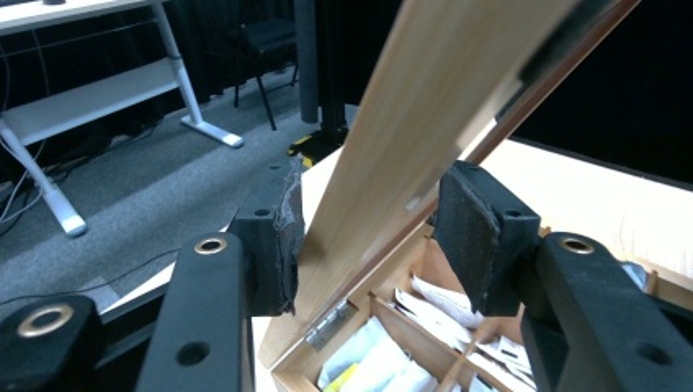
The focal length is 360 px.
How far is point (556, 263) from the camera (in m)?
0.068
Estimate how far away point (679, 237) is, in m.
0.363
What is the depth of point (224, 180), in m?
1.609
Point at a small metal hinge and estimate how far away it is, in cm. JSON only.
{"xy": [324, 332], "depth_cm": 22.5}
